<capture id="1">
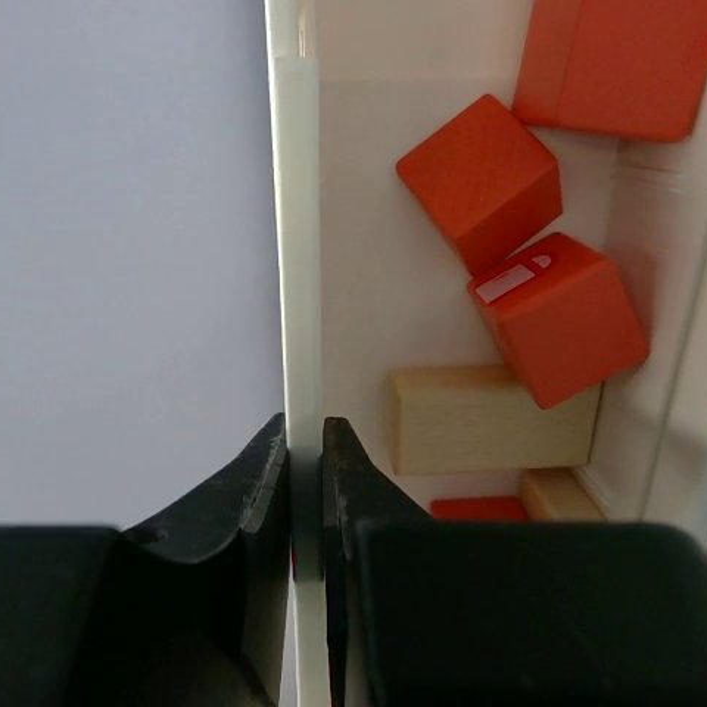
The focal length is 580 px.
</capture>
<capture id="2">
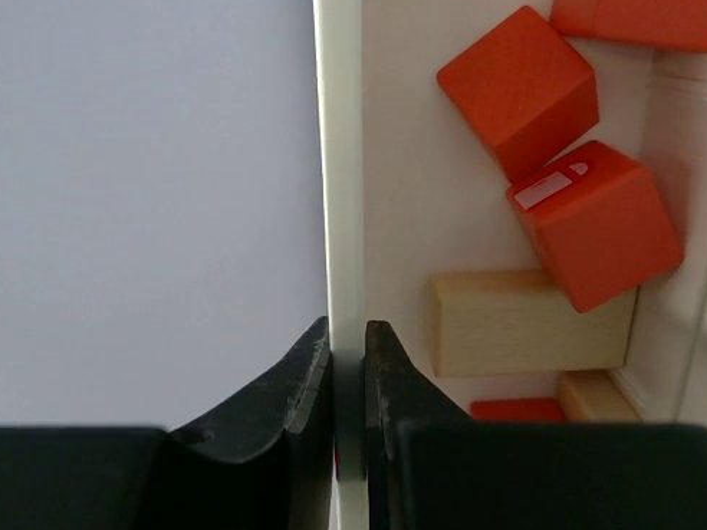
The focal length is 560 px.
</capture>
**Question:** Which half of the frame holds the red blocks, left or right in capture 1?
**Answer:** Right.

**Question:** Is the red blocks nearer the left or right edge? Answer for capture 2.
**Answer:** Right.

